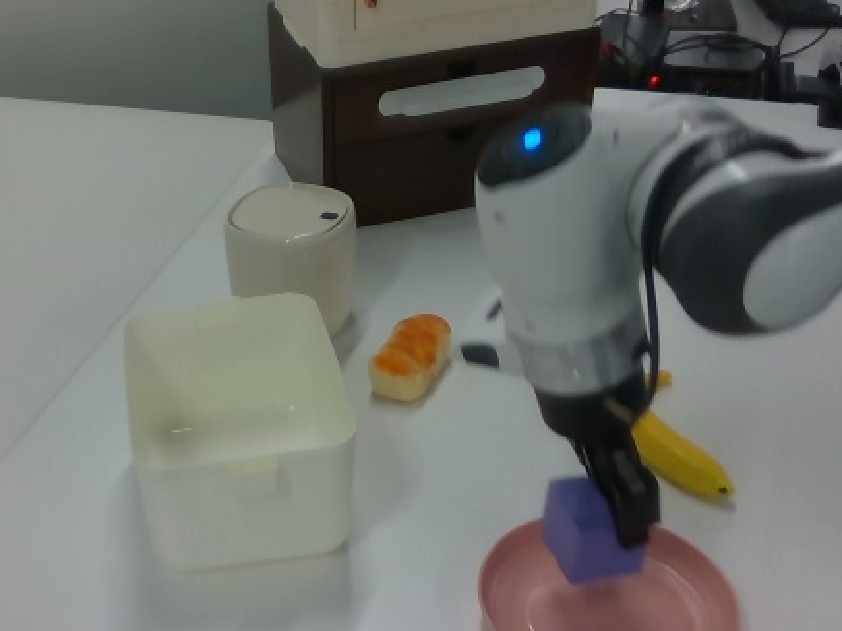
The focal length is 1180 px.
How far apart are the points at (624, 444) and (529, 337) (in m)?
0.119
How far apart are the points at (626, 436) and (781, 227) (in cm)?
22.5
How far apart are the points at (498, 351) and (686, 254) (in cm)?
17.1
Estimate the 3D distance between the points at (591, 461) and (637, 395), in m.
0.068
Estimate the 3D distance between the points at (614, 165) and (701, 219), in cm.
7.0
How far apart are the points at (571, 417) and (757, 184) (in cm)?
21.9
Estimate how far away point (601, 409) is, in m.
0.798
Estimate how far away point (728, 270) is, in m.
0.641
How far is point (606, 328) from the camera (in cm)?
74.9
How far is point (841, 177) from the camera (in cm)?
62.9
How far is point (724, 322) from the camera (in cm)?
66.5
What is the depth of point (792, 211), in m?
0.629
